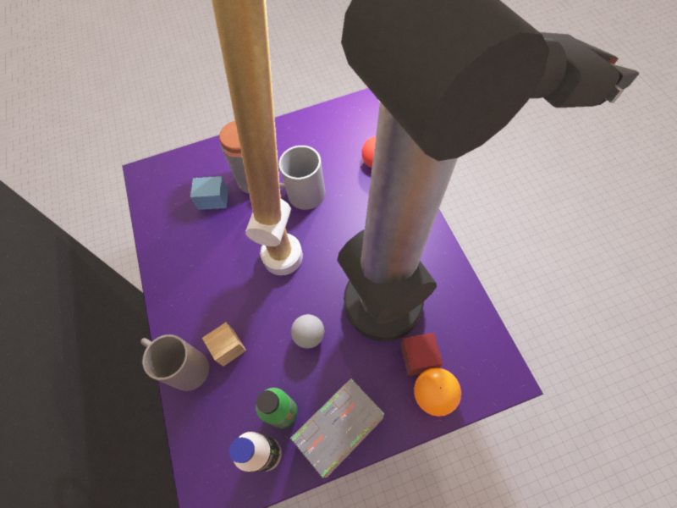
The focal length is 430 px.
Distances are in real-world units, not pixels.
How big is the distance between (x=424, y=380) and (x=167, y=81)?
1852 mm

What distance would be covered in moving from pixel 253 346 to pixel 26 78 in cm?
206.4

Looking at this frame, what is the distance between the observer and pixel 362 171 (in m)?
0.919

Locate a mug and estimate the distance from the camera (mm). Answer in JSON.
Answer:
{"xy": [171, 359], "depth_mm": 744}

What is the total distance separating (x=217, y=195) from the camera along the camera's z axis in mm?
857

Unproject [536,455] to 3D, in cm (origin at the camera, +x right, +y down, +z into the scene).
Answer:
(54.9, 55.8, 120.1)

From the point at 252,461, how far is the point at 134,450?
0.659 meters

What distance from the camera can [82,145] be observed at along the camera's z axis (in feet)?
5.965

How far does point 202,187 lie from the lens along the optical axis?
0.868m

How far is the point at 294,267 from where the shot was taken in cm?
80.8

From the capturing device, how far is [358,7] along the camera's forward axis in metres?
0.320

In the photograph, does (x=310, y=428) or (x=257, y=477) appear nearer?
(x=310, y=428)

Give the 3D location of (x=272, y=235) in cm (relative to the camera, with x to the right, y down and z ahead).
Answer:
(-10.5, -2.9, 68.7)

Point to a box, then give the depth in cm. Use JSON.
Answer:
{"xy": [338, 427], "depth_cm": 62.6}

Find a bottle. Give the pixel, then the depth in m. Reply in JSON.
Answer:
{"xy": [276, 408], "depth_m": 0.603}

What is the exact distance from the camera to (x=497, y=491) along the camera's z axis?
116.9 cm

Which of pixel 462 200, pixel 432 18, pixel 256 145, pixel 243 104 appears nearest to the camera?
pixel 432 18

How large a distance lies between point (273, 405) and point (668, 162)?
173.5cm

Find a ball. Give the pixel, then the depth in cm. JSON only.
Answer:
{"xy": [307, 331], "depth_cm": 71.4}

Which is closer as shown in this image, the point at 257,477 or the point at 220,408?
the point at 257,477

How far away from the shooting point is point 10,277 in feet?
2.718
